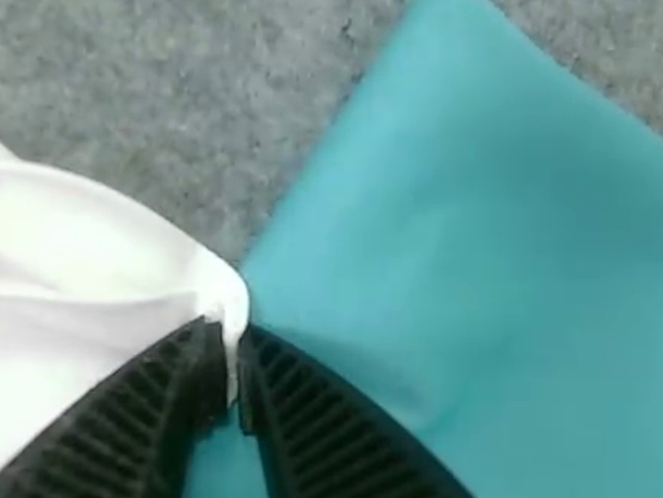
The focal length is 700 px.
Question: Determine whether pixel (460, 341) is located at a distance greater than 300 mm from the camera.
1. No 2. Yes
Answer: 1

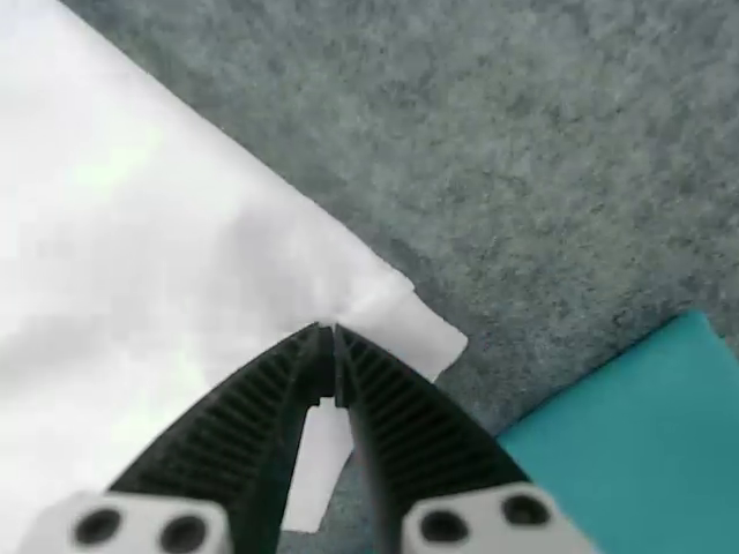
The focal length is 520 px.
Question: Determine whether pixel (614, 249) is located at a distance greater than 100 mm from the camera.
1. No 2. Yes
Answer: 2

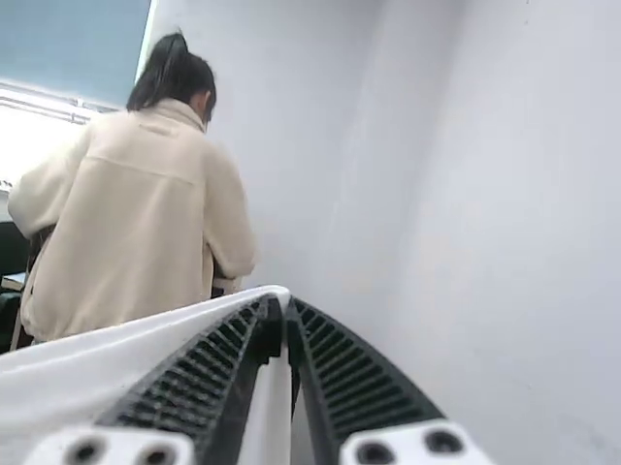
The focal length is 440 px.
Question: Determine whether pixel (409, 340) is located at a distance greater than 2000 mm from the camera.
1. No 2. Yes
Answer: 1

